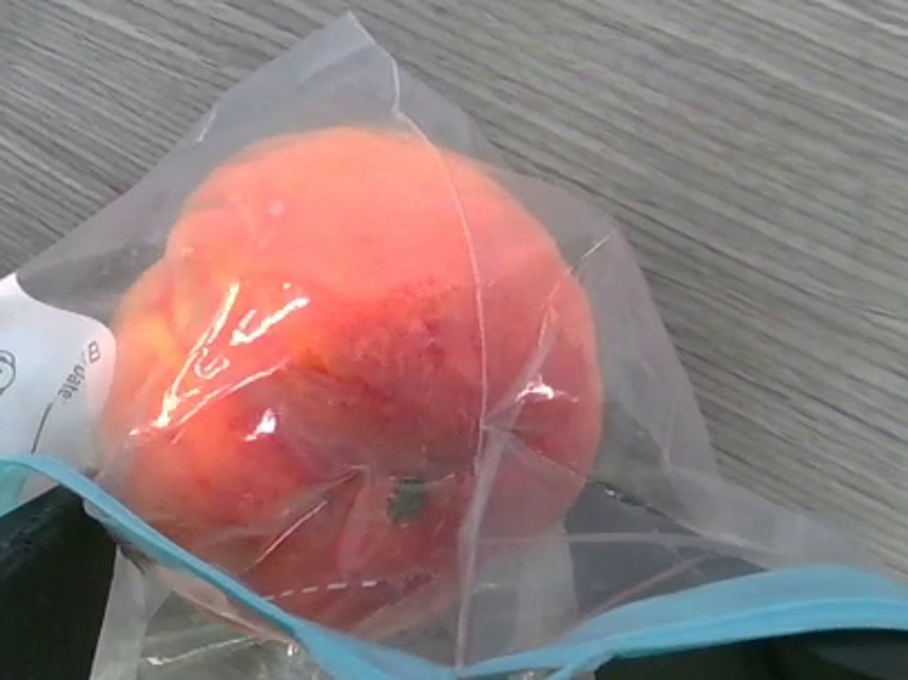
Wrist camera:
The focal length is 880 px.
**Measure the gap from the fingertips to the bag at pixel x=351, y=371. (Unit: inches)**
About 1.7 inches.

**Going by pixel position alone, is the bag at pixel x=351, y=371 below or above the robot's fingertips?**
Above.

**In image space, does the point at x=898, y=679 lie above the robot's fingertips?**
No.

